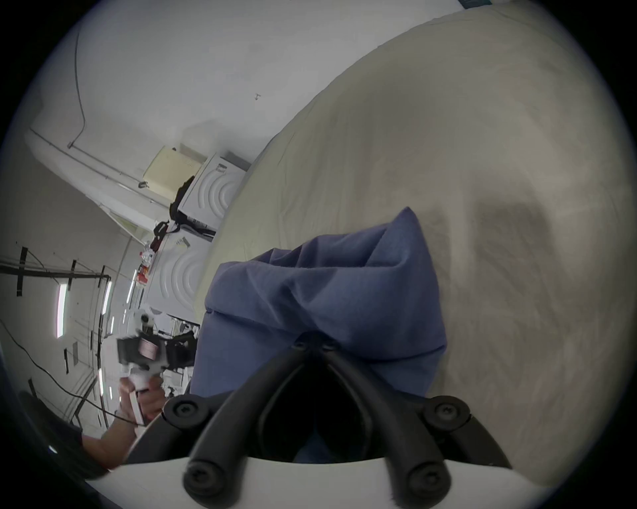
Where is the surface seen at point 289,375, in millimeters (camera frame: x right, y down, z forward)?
(-12, 49, 66)

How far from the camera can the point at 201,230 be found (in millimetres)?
1179

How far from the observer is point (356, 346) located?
0.264ft

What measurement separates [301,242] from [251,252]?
15.6cm

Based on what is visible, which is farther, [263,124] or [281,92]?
[263,124]

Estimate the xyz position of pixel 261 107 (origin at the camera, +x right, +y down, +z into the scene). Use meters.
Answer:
(-0.356, -0.924, 0.913)

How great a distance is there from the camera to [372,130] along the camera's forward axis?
0.553ft

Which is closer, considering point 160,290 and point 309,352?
point 309,352

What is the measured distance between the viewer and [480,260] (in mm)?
64

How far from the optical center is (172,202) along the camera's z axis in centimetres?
133.5

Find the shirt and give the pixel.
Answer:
[327, 302]

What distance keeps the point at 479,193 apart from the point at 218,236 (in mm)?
1038

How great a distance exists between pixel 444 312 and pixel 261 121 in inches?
54.72

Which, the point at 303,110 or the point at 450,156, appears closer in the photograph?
the point at 450,156

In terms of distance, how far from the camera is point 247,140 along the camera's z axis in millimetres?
1199

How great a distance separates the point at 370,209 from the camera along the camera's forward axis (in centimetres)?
13.1

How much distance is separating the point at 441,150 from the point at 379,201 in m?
0.059

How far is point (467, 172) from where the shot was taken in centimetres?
7.9
